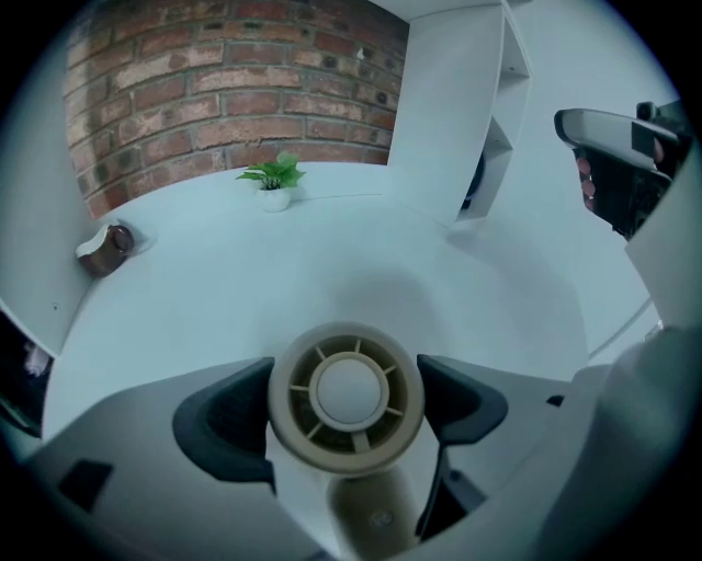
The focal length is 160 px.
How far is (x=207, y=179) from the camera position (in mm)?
223

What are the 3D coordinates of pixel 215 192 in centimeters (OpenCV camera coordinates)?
(-25.7, -16.3, 24.3)

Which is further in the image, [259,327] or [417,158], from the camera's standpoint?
[417,158]

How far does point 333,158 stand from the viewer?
1.359ft

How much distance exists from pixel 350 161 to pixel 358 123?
11.7 centimetres

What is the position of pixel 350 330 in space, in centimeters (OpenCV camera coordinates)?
(0.0, 2.8, 8.6)

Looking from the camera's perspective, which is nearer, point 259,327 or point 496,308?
point 259,327

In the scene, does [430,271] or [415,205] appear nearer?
[430,271]

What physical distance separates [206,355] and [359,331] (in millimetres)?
135

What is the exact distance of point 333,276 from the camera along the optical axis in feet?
0.636

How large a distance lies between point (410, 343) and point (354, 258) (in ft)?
0.421

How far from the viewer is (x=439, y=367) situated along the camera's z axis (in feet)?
0.242

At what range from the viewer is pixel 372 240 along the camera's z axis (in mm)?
260

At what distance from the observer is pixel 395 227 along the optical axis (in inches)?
12.07

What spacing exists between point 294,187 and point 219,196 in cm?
15.4

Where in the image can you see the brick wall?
(219,88)

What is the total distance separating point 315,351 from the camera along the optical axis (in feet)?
0.258

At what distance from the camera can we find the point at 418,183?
358 millimetres
